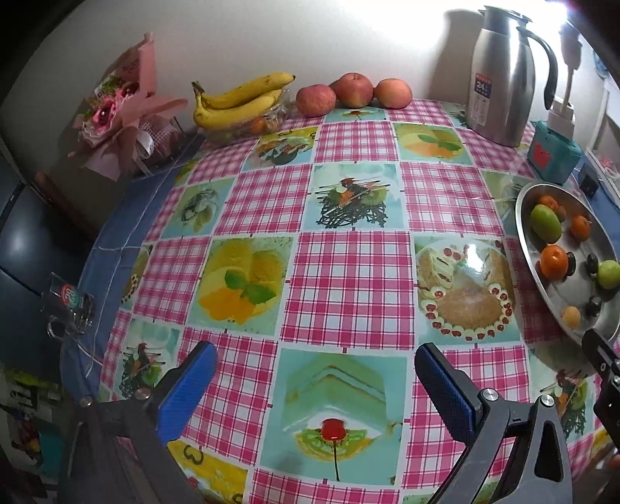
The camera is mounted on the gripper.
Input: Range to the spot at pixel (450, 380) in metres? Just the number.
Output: 0.073
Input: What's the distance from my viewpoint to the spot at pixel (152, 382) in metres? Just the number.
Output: 0.218
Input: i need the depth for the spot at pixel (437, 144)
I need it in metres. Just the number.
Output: 0.297
